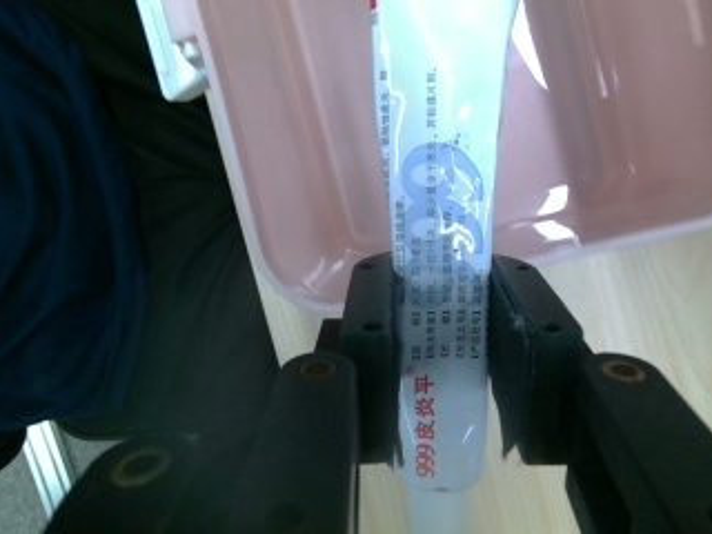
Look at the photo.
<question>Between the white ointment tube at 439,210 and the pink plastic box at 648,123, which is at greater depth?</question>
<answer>The pink plastic box.</answer>
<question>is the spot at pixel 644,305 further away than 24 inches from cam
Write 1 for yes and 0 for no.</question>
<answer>0</answer>
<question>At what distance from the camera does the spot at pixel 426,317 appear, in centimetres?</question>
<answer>9.6 centimetres.</answer>
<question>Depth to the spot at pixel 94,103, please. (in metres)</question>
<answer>0.346 metres.</answer>
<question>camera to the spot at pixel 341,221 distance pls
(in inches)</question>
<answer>10.7 inches.</answer>
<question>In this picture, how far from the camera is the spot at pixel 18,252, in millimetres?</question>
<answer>325 millimetres.</answer>
